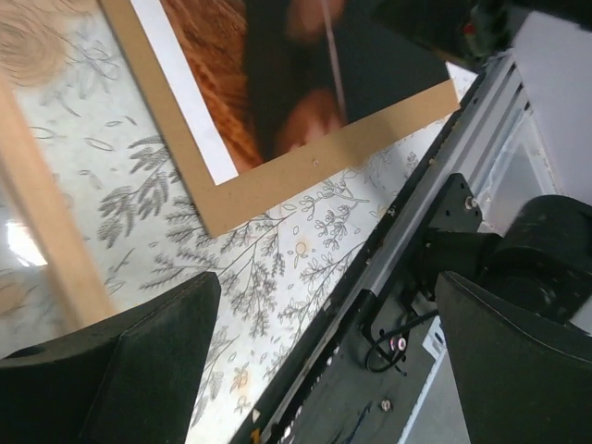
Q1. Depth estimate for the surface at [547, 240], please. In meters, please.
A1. Roughly 0.245 metres from the viewpoint.

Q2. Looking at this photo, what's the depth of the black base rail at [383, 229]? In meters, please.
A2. I'd estimate 0.345 metres.

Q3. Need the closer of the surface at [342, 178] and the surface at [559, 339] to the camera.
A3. The surface at [559, 339] is closest.

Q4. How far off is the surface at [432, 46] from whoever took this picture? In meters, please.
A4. Approximately 0.252 metres.

